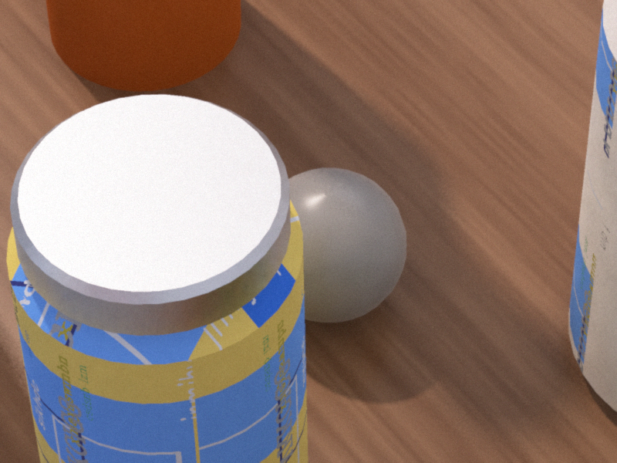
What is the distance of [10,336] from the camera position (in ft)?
2.195

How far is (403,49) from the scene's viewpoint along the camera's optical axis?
740 mm

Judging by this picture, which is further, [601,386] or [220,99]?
[220,99]

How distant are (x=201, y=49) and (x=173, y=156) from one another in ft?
0.597

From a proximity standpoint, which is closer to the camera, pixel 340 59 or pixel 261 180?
pixel 261 180

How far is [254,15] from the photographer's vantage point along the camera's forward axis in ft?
2.464

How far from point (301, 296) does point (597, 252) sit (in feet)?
0.297

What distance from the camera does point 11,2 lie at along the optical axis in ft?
2.480

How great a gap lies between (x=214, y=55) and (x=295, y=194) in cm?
9.9

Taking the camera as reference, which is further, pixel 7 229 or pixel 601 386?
pixel 7 229

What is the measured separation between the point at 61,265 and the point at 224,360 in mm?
44

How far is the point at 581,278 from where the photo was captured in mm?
630

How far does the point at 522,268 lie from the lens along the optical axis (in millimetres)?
682

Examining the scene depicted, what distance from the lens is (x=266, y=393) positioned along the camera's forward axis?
22.08 inches

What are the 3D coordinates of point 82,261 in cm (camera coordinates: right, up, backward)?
(-5.0, -0.7, -52.8)

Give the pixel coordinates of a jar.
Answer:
(160, 288)

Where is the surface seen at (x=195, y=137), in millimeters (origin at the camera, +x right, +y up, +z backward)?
(-26, 22, -551)

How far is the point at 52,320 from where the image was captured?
0.540 m
